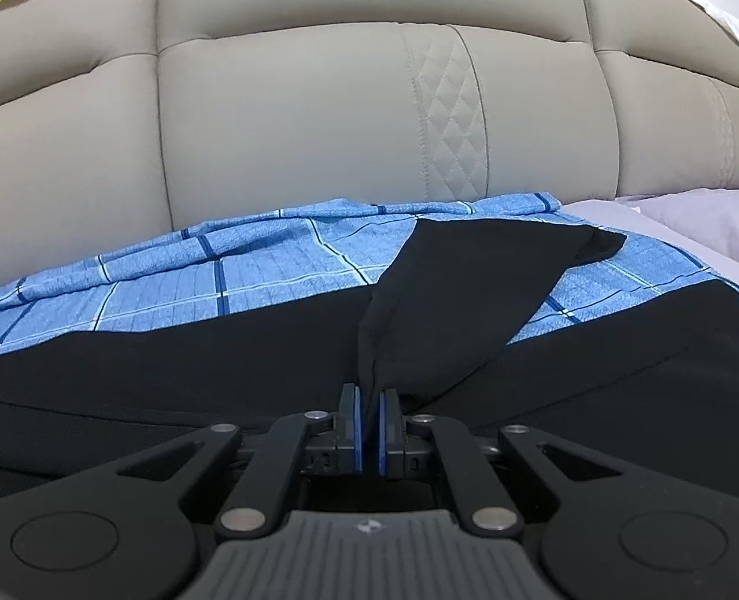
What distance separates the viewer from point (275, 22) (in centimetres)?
44.7

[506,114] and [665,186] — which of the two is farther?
[665,186]

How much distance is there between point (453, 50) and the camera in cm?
48.2

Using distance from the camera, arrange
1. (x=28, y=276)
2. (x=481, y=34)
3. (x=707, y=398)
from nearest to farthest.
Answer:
1. (x=707, y=398)
2. (x=28, y=276)
3. (x=481, y=34)

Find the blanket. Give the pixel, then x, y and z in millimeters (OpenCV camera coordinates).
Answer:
(237, 276), at (-115, -21, 363)

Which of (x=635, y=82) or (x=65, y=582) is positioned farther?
(x=635, y=82)

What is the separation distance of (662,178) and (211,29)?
0.784 meters

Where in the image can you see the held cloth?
(468, 282)

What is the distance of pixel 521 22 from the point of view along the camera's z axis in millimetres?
521

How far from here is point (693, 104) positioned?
635 mm

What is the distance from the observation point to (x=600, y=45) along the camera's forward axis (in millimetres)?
587

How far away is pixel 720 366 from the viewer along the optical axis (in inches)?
8.33

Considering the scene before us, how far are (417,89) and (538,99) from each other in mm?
189

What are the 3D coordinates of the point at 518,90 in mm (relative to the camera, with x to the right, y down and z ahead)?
(205, -287, 514)

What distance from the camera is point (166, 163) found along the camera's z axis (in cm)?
44.7

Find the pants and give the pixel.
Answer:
[144,379]

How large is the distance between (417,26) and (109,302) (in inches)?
19.21

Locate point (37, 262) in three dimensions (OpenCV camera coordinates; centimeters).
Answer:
(-39.6, -4.3, 40.0)

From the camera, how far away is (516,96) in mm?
514

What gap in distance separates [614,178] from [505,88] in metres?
0.263

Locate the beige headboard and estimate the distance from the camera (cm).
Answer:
(317, 114), 45.9 cm
